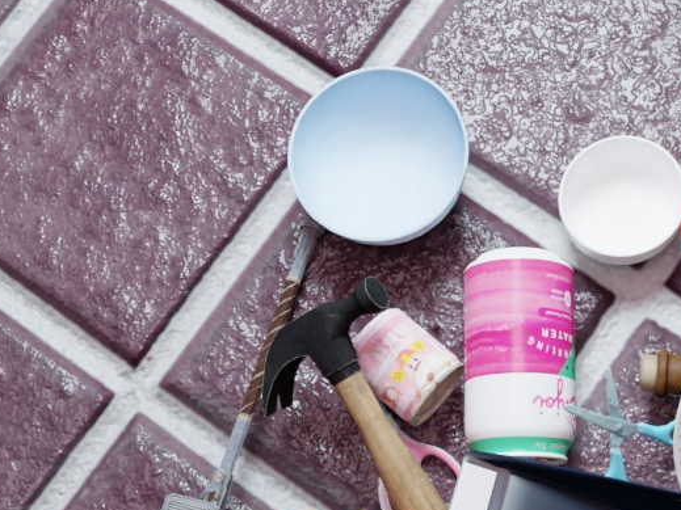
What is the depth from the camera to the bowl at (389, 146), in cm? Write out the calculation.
Edge pixels: (287, 156), (469, 156)
Real size across the view ≈ 15.3 cm
Apparent size = 469 - 287 = 182 px
Focal length ≈ 1200 px
Depth = focal length × real size / apparent size = 1200 × 15.3 / 182 = 100.9 cm
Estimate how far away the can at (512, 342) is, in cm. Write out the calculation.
Edge pixels: (519, 247), (519, 457)
Real size across the view ≈ 16.7 cm
Apparent size = 457 - 247 = 210 px
Depth = focal length × real size / apparent size = 1200 × 16.7 / 210 = 95.4 cm
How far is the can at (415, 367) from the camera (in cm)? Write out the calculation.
Edge pixels: (361, 329), (445, 400)
Real size across the view ≈ 9.0 cm
Apparent size = √((445 - 361)² + (400 - 329)²) = 110 px
Depth = focal length × real size / apparent size = 1200 × 9.0 / 110 = 98.2 cm
